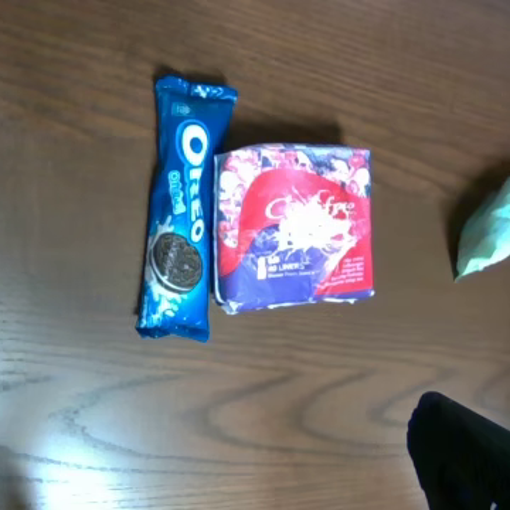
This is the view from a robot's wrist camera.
the red-and-purple packet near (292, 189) horizontal side vs hand: right
sensor-to-red-and-purple packet distance: 0.34 m
